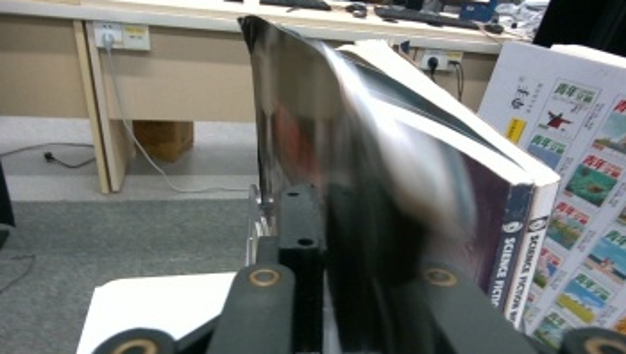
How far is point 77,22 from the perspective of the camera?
121.5cm

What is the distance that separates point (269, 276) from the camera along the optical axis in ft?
0.23

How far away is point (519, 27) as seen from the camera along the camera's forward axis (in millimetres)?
1734

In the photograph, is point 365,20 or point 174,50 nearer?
point 174,50

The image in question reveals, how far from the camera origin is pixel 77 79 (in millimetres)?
1320

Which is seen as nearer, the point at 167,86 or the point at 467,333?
the point at 467,333

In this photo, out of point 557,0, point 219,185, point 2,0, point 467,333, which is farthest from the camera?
point 219,185

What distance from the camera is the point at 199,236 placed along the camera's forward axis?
4.670 ft

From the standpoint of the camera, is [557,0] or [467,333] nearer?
[467,333]

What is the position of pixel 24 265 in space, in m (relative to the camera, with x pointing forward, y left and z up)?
(1.176, 0.917, -0.281)

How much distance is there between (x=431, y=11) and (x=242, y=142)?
115.2 centimetres

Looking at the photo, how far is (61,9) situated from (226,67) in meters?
0.54

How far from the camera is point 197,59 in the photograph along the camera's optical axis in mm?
1379

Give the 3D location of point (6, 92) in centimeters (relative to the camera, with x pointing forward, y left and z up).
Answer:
(128.7, 105.5, 29.3)

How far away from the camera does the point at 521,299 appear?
0.328 feet

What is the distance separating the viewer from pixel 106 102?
4.527 ft

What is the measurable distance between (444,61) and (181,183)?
122.6 centimetres

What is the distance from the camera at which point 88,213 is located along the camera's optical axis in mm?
1438

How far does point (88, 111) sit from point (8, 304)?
0.69m

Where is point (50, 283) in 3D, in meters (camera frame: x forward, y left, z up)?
(1.135, 0.801, -0.325)

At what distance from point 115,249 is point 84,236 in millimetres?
138

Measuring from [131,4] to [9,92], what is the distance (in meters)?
0.53

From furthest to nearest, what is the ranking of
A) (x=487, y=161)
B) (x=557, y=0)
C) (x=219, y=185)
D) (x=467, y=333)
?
(x=219, y=185) → (x=557, y=0) → (x=487, y=161) → (x=467, y=333)
